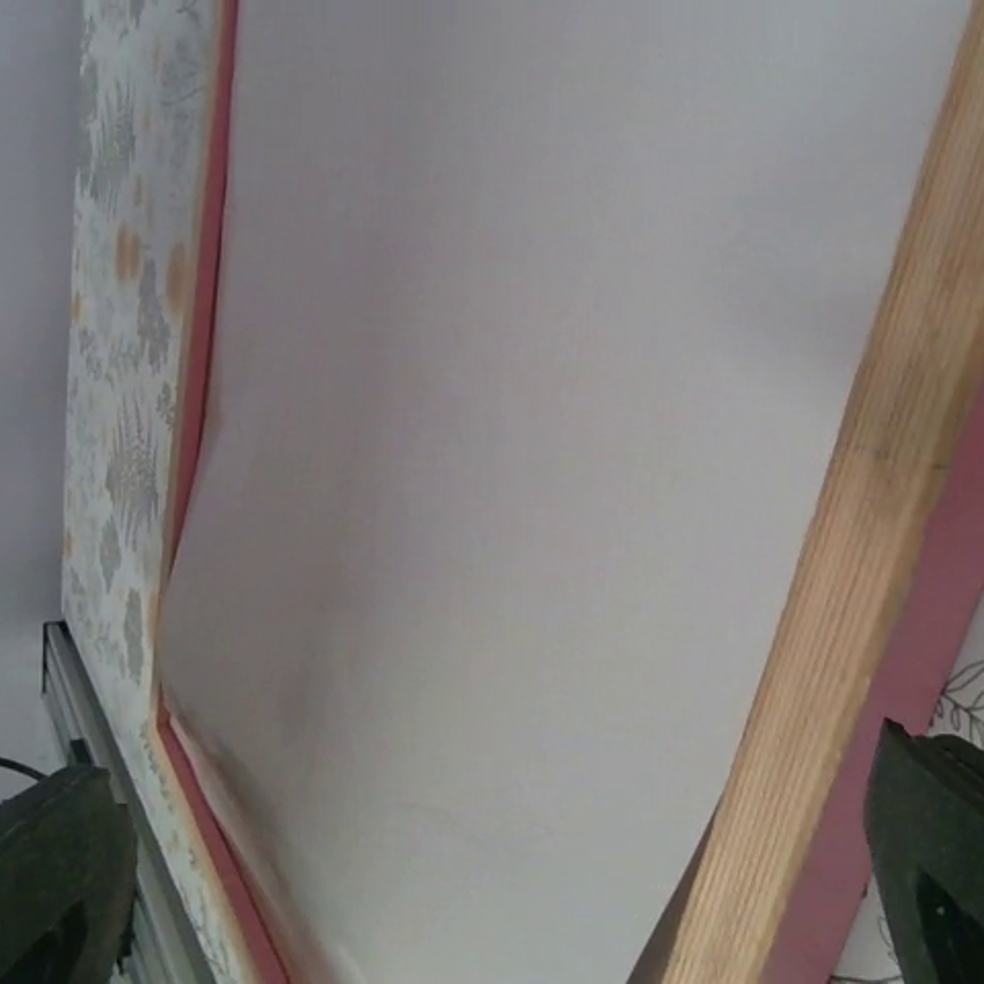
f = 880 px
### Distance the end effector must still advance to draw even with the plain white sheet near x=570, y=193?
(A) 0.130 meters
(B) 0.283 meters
A

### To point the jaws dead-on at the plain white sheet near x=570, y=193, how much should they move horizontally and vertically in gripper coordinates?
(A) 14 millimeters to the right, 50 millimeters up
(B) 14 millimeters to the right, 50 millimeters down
A

